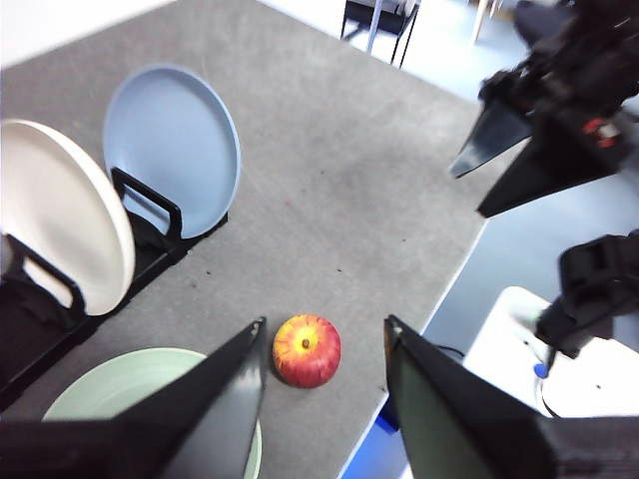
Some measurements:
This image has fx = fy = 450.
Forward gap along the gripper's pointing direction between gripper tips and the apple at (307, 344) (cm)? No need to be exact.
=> 28
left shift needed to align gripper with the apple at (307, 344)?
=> Yes
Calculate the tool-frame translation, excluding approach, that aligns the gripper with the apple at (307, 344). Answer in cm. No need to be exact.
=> left 2, then down 19
